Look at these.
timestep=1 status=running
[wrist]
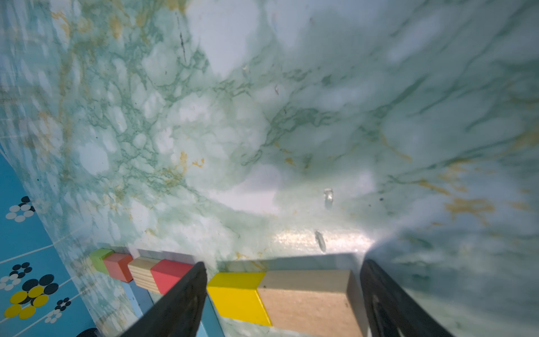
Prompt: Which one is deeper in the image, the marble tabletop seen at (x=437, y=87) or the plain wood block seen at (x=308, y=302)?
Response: Measured from the camera, the farther of the plain wood block seen at (x=308, y=302) and the marble tabletop seen at (x=437, y=87) is the plain wood block.

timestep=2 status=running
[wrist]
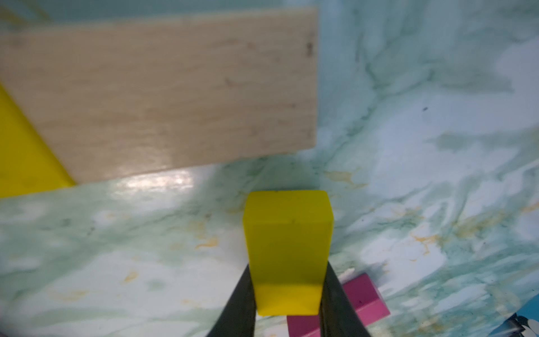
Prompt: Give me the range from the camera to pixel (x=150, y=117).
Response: Pixel (x=150, y=117) appears at a camera distance of 1.7 inches.

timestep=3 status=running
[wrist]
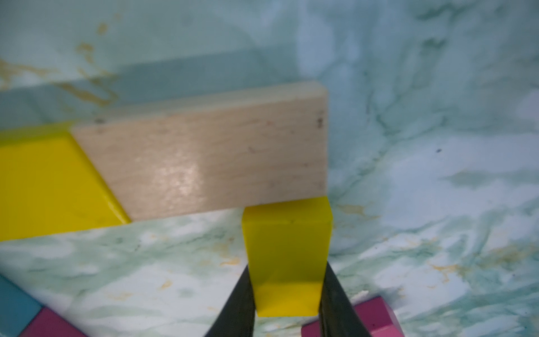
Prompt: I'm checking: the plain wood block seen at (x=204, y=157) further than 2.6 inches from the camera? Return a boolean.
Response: false

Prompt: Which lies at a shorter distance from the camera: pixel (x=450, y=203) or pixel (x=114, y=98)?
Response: Between pixel (x=450, y=203) and pixel (x=114, y=98), the one closer to the camera is pixel (x=114, y=98).

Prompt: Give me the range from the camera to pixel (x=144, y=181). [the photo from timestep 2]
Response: The distance between the lens and pixel (x=144, y=181) is 2.5 inches.

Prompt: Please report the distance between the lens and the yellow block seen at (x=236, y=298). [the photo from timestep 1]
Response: The distance from the camera to the yellow block seen at (x=236, y=298) is 5.2 inches.

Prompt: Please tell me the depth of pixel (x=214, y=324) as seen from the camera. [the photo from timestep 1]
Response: Pixel (x=214, y=324) lies at roughly 7.1 inches from the camera.

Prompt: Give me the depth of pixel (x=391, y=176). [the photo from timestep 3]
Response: Pixel (x=391, y=176) lies at roughly 2.9 inches from the camera.

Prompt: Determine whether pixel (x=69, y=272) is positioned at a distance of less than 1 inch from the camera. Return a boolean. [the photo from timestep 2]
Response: false

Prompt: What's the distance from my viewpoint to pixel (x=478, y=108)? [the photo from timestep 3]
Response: By my estimate, pixel (x=478, y=108) is 2.5 inches from the camera.

